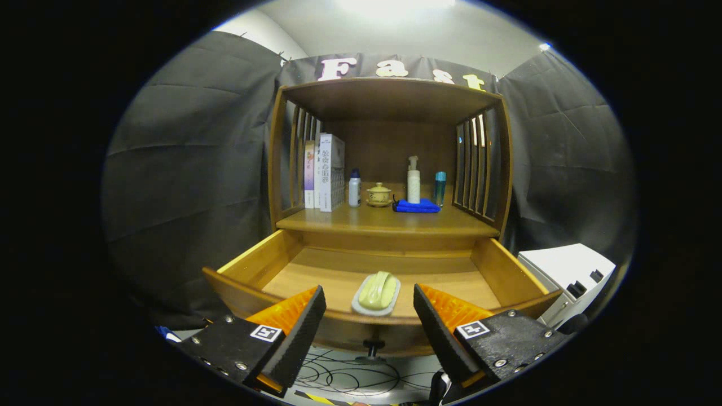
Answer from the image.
Query: How far would I have to move to get from the spot at (478, 111) to the folded blue cloth at (416, 206) in a straight line? A rough figure will do.
Result: 0.39 m
Query: Which is closer: the spot at (458, 334), the spot at (408, 104)?
Result: The spot at (458, 334)
Query: Guess how far the white dish is from the lens. A rough figure will do.
Result: 0.27 m
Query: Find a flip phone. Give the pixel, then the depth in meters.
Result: Not in frame
Query: Give the depth of the spot at (272, 198) relative to the camera. A rough figure will do.
Result: 0.38 m
Query: Is the lidded yellow cup at a shallower depth than the spot at (402, 291)?
Result: No
Query: Estimate the camera's range to the countertop stand upright books at (325, 172). A rough figure will do.
Result: 0.48 m
